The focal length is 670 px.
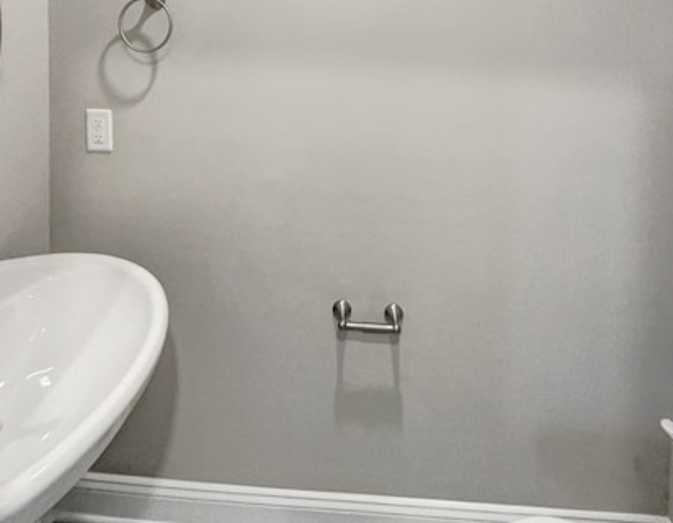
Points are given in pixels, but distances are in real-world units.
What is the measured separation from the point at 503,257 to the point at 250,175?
0.70 m

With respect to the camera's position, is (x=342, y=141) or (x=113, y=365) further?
(x=342, y=141)

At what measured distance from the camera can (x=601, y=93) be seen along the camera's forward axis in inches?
66.5

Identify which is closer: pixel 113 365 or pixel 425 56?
pixel 113 365

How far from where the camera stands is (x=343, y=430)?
6.01 ft

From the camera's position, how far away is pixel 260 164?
5.86ft

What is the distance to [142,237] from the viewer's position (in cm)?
184

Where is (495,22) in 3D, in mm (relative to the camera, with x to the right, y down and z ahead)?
(400, -598, 1700)

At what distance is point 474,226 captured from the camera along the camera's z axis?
1.75 m

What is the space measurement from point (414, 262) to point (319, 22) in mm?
661

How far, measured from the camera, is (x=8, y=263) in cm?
158

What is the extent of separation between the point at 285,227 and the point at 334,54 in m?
0.46

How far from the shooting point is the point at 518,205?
173 centimetres

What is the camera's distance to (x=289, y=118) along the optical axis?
1768mm

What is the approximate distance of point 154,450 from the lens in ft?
6.20

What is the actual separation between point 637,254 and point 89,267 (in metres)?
1.36

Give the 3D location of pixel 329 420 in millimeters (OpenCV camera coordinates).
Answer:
(-20, 444, 1832)

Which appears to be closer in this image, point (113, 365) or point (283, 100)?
point (113, 365)

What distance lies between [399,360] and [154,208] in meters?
0.78

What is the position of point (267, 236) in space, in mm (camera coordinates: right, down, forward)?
(-186, -66, 1807)

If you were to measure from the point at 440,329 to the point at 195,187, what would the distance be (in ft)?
2.49
